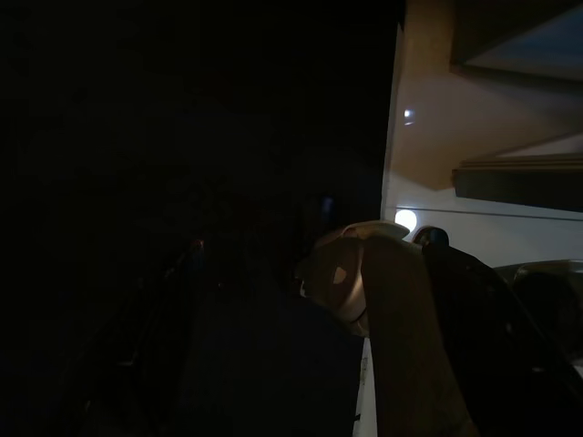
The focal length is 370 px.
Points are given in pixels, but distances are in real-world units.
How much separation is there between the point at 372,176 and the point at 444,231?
0.184 meters

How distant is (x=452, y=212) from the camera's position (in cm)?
70.2

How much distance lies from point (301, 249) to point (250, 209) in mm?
115

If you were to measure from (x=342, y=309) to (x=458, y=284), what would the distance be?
0.700 feet

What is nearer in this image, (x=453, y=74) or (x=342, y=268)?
(x=342, y=268)

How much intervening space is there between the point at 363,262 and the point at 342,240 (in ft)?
0.260

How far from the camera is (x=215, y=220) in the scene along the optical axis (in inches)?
24.59

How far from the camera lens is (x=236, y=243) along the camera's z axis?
0.636 m

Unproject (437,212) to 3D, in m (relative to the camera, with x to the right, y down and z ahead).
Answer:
(0.273, -0.005, 0.697)

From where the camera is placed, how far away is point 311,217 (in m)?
0.652

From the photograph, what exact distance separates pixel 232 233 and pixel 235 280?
3.38 inches

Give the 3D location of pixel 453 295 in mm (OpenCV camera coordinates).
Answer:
(39, 20, 90)

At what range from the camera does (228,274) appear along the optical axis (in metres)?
0.645

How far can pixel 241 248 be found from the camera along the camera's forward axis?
640 millimetres

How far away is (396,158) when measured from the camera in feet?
2.196

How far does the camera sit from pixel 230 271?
645mm

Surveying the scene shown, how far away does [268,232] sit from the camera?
25.22 inches

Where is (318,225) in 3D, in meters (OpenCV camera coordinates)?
(0.043, 0.018, 0.651)

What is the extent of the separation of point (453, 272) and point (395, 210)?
1.999 ft

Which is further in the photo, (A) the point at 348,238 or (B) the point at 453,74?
(B) the point at 453,74
